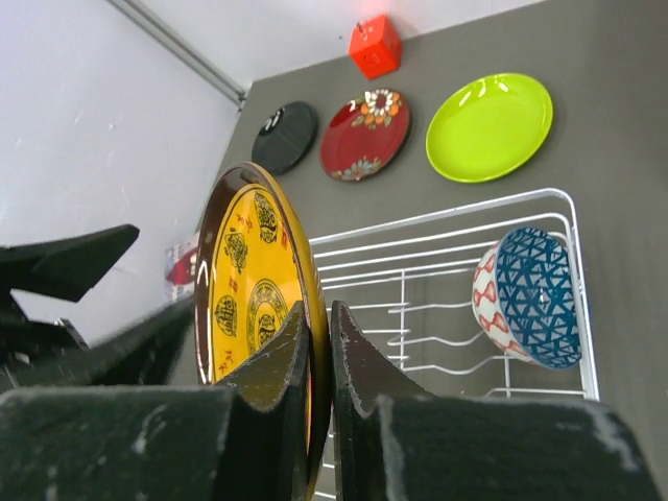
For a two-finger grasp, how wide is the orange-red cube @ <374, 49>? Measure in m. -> 0.082
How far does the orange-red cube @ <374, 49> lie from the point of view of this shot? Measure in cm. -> 61.6
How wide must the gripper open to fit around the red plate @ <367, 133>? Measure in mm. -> 158
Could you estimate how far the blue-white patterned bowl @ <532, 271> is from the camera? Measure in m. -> 0.379
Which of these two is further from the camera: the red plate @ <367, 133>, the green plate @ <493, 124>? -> red plate
